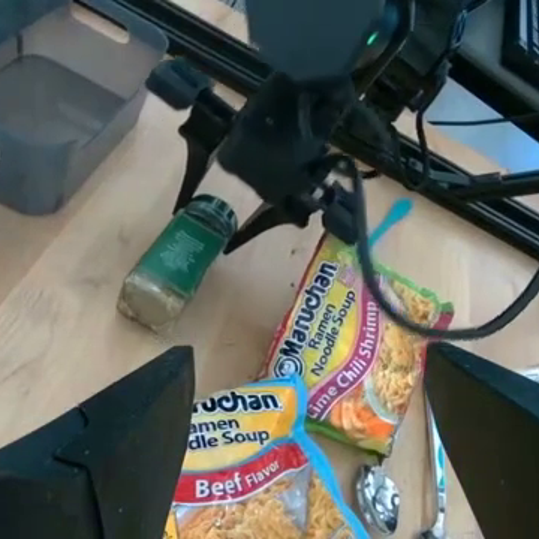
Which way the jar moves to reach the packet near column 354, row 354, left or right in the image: right.
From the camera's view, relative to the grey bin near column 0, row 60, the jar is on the right.
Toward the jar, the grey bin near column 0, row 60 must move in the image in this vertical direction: down.
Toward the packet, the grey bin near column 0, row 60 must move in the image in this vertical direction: down.
